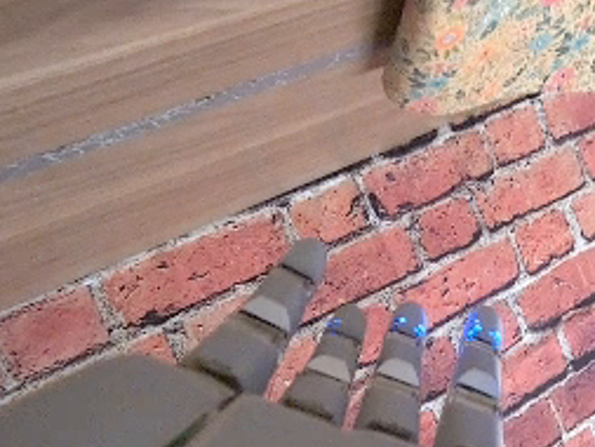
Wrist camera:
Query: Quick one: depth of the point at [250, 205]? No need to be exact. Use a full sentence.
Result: The depth of the point at [250, 205] is 60 cm.
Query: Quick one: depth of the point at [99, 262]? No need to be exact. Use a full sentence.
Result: The depth of the point at [99, 262] is 57 cm.
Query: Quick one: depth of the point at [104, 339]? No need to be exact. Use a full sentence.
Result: The depth of the point at [104, 339] is 58 cm.
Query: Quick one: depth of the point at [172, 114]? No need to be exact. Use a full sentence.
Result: The depth of the point at [172, 114] is 35 cm.
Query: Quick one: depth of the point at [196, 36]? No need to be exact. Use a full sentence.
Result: The depth of the point at [196, 36] is 29 cm.
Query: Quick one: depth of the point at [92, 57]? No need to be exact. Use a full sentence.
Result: The depth of the point at [92, 57] is 28 cm.
